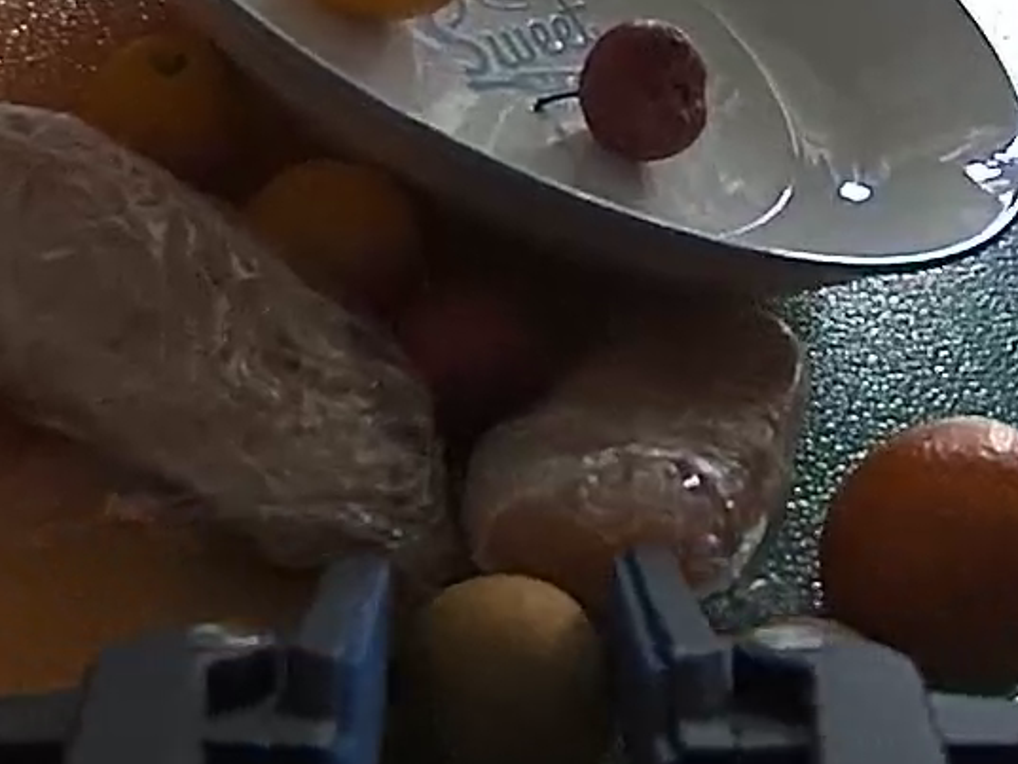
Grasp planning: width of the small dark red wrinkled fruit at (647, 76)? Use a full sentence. The true width of the small dark red wrinkled fruit at (647, 76) is 1 in.
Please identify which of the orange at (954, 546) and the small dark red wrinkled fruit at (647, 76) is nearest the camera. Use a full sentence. Looking at the orange at (954, 546) and the small dark red wrinkled fruit at (647, 76), the camera sits closer to the orange.
